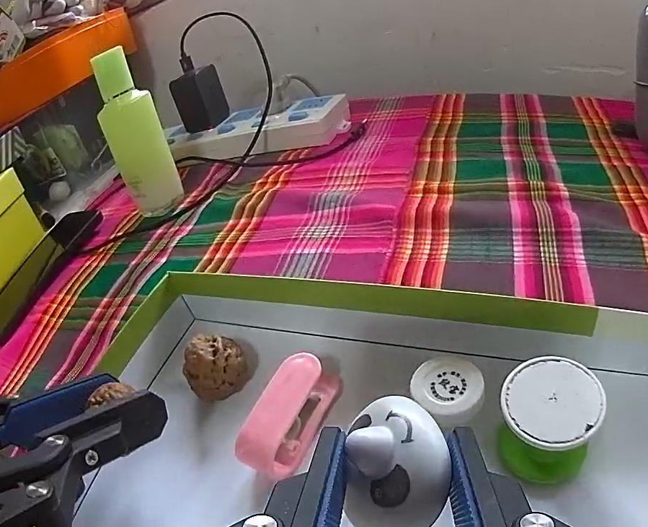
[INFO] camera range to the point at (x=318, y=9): 50 cm.
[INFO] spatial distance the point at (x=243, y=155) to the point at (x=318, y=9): 25 cm.
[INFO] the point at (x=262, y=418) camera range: 15 cm.
